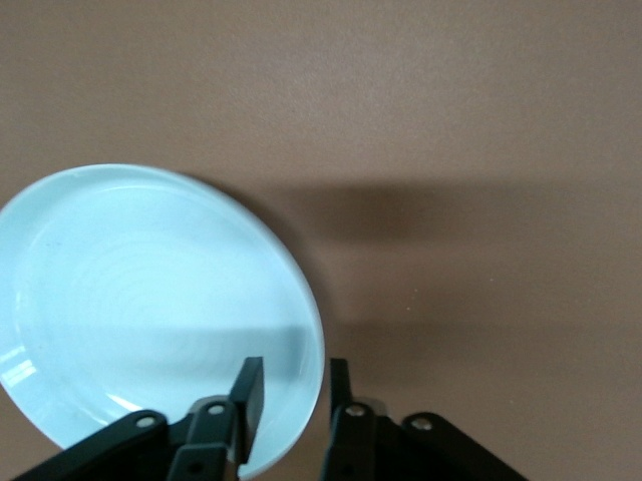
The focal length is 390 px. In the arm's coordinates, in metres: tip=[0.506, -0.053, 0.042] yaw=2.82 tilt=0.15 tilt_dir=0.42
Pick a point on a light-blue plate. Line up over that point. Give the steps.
Light-blue plate: at (149, 292)
Where the gripper would land: (305, 359)
Offset right in the picture: about -0.078 m
Offset up in the picture: about 0.029 m
Picture right, in the arm's axes = (cos(yaw), sin(yaw)) = (cos(2.82), sin(2.82)) = (-0.949, 0.316)
Picture up, in the arm's axes = (-sin(yaw), cos(yaw)) = (-0.316, -0.949)
Move = offset right * picture right + offset up * picture up = -0.078 * (-0.949, 0.316) + 0.029 * (-0.316, -0.949) = (0.065, -0.052) m
Target = tip + move = (0.506, -0.053) + (0.065, -0.052) = (0.571, -0.105) m
Distance to move = sqrt(0.065^2 + (-0.052)^2) = 0.083 m
Lined up already (within 0.02 m)? 0.083 >= 0.02, so no
